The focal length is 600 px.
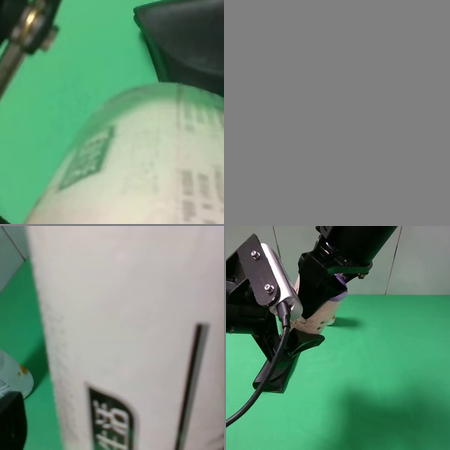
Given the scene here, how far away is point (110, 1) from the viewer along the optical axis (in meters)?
0.432

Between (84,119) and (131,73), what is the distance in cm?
4.7

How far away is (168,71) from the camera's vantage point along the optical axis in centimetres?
39.2

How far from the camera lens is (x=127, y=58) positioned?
1.385ft

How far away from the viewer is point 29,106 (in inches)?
17.20

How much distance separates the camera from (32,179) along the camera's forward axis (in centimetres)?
42.8

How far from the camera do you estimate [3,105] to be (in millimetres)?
442

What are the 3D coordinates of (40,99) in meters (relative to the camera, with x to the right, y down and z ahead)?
(-0.051, -0.008, 0.435)

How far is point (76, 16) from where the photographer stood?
0.437 metres

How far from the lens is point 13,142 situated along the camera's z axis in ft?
1.430

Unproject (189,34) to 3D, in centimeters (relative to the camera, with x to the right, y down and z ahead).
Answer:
(4.7, -4.7, 36.8)

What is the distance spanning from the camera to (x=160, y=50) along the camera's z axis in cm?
38.7

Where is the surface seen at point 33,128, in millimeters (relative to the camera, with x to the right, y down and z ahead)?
(-56, 12, 434)
